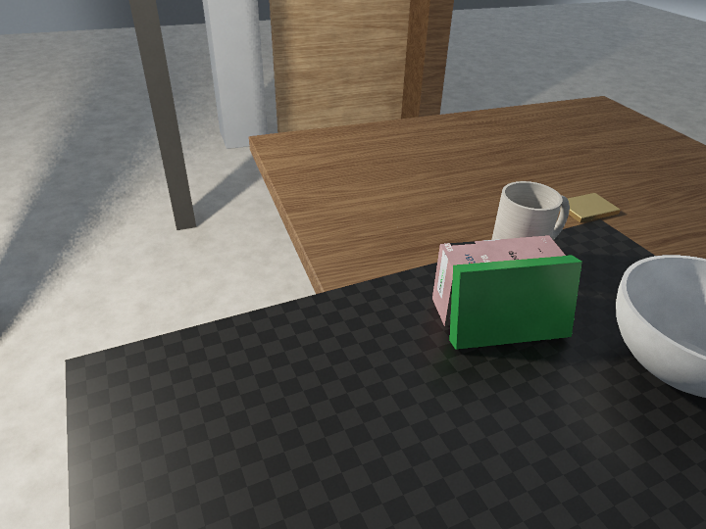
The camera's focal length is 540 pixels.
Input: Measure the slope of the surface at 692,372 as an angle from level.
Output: 81°
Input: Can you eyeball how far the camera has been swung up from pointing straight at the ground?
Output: 53°
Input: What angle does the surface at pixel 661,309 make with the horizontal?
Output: 49°
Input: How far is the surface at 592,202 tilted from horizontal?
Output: 0°
